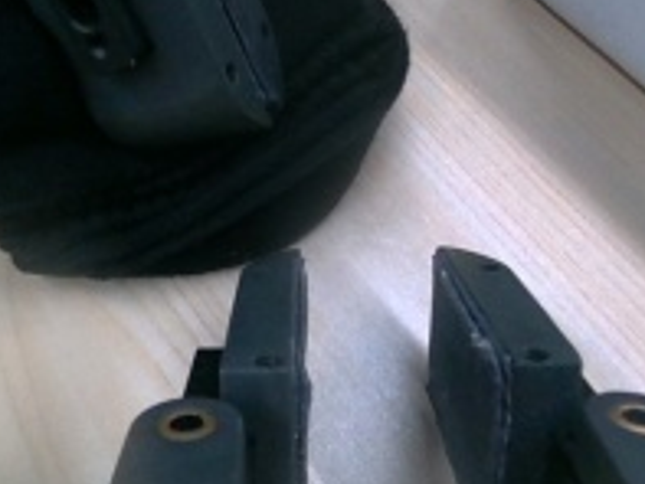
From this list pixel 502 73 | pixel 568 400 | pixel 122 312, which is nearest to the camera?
pixel 568 400

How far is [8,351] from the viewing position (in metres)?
0.12

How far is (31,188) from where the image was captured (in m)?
0.11

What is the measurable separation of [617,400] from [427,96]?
0.09 metres

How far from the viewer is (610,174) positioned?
136 millimetres

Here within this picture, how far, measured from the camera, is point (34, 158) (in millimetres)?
107

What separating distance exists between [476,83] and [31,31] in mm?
88

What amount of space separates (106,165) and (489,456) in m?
0.07

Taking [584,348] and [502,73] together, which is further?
[502,73]

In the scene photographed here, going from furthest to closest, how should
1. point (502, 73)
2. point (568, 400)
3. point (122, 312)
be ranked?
point (502, 73)
point (122, 312)
point (568, 400)

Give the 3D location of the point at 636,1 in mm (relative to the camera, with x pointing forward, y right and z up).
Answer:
(134, 58, 44)

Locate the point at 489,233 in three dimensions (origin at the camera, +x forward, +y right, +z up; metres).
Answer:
(0.129, 0.030, 0.001)

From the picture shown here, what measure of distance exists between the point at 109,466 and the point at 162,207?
0.136 feet

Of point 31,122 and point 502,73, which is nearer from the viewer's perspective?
point 31,122

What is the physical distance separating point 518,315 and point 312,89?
0.203ft

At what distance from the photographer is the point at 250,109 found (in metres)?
0.10

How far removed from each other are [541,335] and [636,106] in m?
0.09

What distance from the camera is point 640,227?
5.12 inches

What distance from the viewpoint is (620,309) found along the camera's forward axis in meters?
0.12

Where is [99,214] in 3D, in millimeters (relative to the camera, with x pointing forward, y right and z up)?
(116, -36, 5)

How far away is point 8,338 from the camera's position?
118mm

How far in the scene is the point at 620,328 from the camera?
120mm

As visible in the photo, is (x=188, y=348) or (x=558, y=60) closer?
(x=188, y=348)
